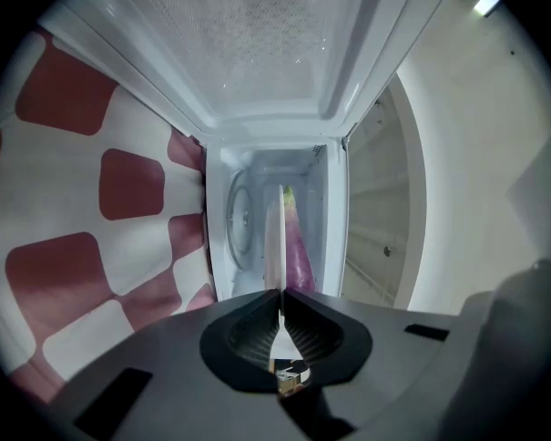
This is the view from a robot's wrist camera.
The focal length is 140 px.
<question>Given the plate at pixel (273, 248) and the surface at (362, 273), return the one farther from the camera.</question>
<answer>surface at (362, 273)</answer>
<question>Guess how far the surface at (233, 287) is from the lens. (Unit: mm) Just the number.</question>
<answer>255</answer>
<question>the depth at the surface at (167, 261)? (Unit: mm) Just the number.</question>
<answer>152</answer>
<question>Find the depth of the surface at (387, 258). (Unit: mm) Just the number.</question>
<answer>2460</answer>
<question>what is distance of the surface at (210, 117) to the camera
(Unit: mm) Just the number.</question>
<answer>140</answer>
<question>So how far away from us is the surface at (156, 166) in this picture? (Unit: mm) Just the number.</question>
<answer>132</answer>
